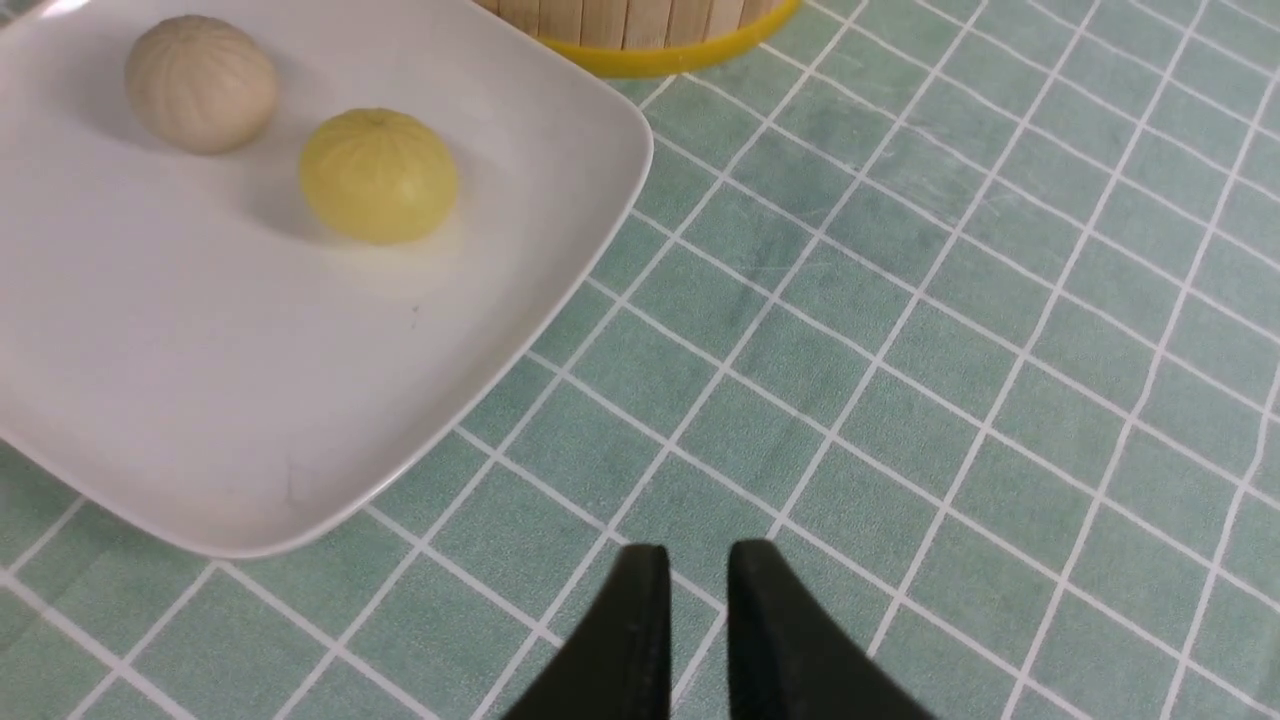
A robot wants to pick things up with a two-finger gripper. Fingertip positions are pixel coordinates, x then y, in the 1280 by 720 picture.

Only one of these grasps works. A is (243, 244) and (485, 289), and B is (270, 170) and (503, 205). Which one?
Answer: B

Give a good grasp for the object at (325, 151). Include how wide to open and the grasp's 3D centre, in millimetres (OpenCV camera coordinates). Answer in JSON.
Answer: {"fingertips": [[278, 218], [484, 179]], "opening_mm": 77, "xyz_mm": [-105, -68, 348]}

